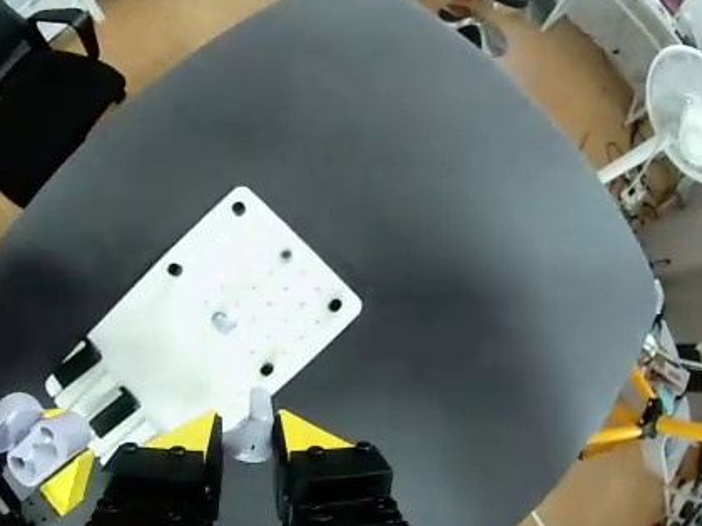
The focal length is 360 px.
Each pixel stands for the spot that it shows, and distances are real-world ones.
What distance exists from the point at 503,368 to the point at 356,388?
0.512 feet

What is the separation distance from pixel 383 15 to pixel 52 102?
0.88 meters

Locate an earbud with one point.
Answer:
(251,433)

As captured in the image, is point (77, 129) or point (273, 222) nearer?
point (273, 222)

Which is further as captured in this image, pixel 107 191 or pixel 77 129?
pixel 77 129

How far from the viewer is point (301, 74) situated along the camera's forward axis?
0.35 metres

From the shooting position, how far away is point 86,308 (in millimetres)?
274

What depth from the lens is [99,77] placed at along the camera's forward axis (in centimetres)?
67.6

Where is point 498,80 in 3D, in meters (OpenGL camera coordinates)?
(0.212, 0.239, -0.401)

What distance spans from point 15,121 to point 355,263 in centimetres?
105.7

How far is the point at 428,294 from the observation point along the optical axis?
0.33m

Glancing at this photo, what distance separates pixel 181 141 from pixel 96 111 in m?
0.64

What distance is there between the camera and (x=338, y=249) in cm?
32.2

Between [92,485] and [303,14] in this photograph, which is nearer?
[92,485]

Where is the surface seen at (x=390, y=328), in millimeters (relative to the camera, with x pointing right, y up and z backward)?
(37, -58, -317)

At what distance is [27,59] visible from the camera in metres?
0.63

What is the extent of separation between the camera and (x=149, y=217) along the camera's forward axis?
0.987 feet

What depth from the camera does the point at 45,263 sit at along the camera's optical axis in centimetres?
27.4
